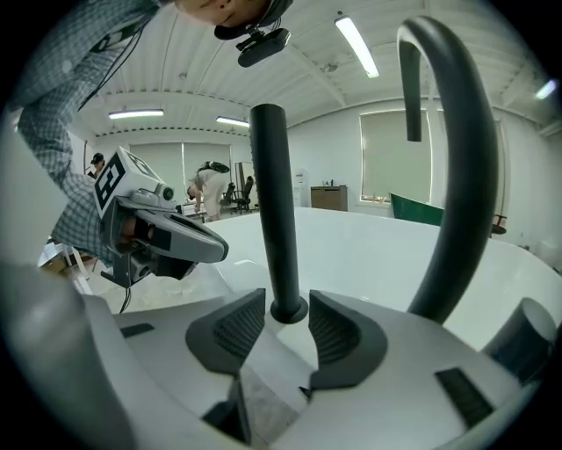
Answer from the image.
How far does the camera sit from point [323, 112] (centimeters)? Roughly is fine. The camera is 284 cm from point [323, 112].
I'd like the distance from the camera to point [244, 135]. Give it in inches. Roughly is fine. The camera is 185 in from point [244, 135].
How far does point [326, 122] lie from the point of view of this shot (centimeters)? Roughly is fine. It's 310 cm away.
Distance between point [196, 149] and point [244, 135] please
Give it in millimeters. approx 1979 mm
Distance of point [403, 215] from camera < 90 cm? no
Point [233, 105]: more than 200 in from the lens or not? no
